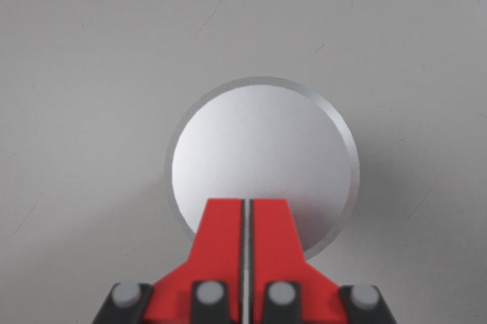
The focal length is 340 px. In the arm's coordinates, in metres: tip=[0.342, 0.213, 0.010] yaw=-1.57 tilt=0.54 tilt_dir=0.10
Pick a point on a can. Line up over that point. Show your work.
Can: pixel (264, 158)
Spot straight below the gripper: (250, 209)
Offset right in the image ≈ 0.005 m
Offset up in the image ≈ 0.017 m
Image right, in the arm's axes = (cos(yaw), sin(yaw)) = (cos(-1.57), sin(-1.57)) = (0.001, -1.000)
Image up, in the arm's axes = (-sin(yaw), cos(yaw)) = (1.000, 0.001)
Move = offset right × image right + offset up × image up = 0.005 × (0.001, -1.000) + 0.017 × (1.000, 0.001) = (0.017, -0.005) m
New position = tip + move = (0.342, 0.213) + (0.017, -0.005) = (0.359, 0.208) m
Distance to move = √(0.017² + (-0.005)²) = 0.018 m
Lined up before the move (within 0.02 m)? 0.018 < 0.02, so yes
